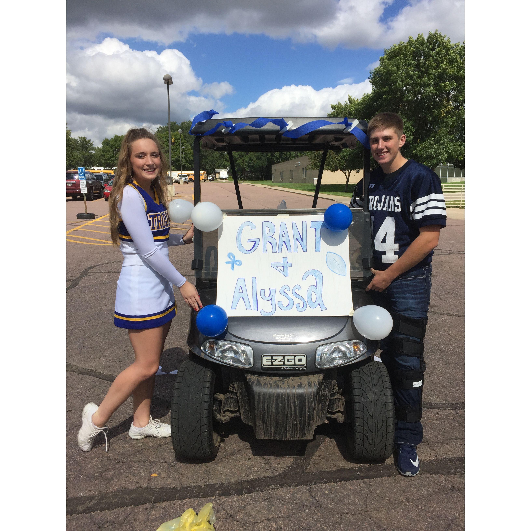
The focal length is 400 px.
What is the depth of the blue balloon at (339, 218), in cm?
231.6
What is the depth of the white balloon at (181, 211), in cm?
266.2
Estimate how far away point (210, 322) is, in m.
2.10
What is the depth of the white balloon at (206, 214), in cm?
234.6
